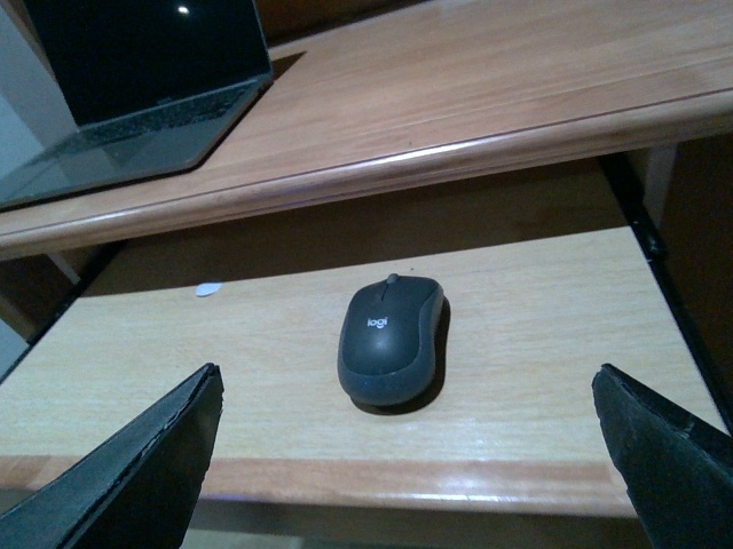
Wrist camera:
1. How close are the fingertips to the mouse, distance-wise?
It measures 135 mm.
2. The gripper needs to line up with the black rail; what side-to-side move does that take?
Approximately 163 mm right.
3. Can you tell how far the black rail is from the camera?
It's roughly 278 mm from the lens.
